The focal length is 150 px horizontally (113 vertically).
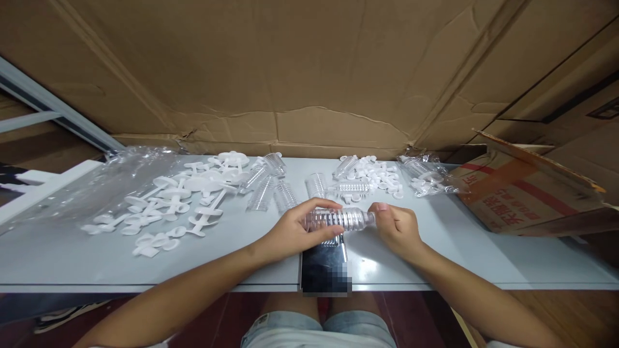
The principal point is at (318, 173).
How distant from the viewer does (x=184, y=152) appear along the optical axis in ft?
1.57

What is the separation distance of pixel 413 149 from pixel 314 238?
1.493ft

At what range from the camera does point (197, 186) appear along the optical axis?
13.85 inches

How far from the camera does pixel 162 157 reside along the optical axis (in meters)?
0.42

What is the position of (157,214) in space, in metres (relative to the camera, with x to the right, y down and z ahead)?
(-0.329, 0.112, 0.312)

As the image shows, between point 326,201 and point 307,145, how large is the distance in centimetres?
29.6

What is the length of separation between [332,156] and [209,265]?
16.12 inches

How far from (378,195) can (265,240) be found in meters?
0.28

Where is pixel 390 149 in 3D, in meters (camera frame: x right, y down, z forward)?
(0.223, -0.096, 0.473)

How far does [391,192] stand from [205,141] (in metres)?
0.55

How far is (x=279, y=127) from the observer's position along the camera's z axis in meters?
0.42

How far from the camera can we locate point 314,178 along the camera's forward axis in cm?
38.0

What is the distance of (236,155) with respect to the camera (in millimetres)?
430

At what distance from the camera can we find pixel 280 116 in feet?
1.32

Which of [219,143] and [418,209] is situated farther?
[219,143]

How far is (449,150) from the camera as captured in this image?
468 mm

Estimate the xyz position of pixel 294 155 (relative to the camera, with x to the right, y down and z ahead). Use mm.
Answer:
(-76, -74, 481)

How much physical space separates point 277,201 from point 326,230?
0.18 metres

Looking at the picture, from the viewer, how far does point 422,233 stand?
1.015ft

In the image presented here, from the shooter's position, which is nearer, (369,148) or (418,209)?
(418,209)
